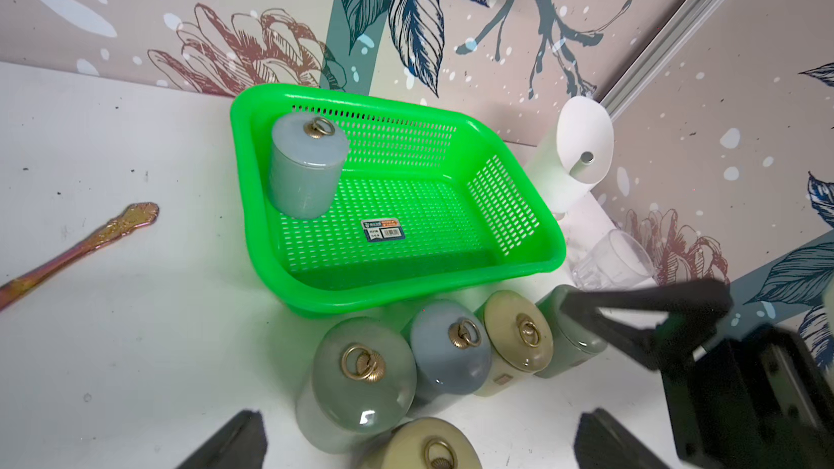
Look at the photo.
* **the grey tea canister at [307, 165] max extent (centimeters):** 11.3
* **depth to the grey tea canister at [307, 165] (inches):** 13.5
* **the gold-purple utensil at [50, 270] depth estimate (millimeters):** 276
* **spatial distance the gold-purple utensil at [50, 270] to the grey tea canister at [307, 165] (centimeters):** 21.9
